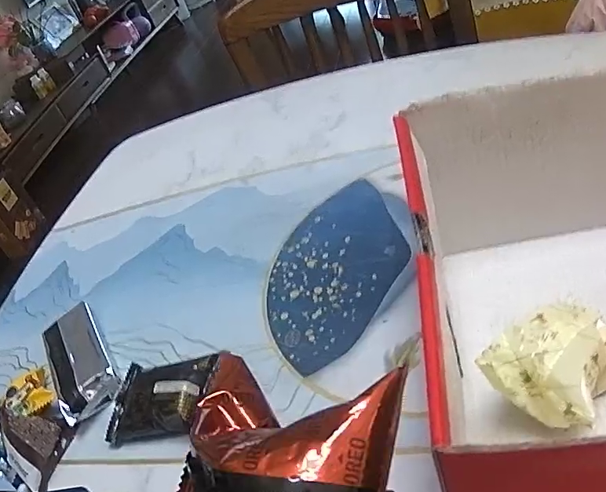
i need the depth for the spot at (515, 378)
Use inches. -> ~9.8 inches
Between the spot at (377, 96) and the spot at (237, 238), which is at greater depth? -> The spot at (377, 96)
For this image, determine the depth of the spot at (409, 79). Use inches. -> ~23.2 inches
